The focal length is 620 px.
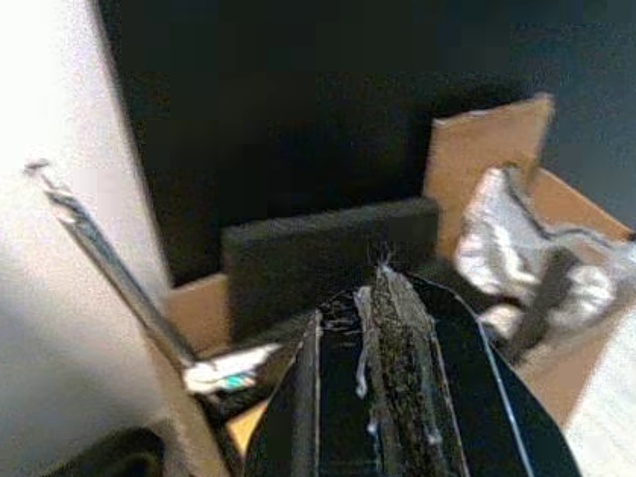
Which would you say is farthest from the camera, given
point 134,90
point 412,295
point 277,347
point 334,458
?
point 277,347

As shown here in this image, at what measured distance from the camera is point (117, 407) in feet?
2.655

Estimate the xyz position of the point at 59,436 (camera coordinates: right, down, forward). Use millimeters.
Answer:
(-331, 255, 795)

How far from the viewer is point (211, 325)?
0.583 meters

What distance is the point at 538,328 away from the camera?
0.505m

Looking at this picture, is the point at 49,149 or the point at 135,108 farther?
the point at 49,149

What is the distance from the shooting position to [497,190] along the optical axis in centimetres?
58.9

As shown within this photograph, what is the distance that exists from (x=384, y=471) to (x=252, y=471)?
17 millimetres

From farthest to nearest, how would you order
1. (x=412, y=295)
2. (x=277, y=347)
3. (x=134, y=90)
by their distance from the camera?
(x=277, y=347), (x=134, y=90), (x=412, y=295)

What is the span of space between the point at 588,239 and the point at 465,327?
48.3 centimetres

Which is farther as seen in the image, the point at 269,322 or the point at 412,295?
the point at 269,322

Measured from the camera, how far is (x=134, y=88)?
0.442 meters

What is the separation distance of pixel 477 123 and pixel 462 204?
0.303ft

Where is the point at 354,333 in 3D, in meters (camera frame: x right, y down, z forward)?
(0.005, 0.013, 0.083)

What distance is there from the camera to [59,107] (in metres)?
0.528

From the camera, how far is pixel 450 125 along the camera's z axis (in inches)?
23.09

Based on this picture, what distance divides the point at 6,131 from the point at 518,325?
0.458 meters

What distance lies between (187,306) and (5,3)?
282mm

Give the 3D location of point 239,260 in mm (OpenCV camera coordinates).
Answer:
(-69, 20, 547)

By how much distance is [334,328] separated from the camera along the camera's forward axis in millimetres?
84

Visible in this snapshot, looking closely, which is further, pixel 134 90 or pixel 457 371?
pixel 134 90

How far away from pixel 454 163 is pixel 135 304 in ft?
1.080

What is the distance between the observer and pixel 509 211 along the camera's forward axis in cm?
57.4
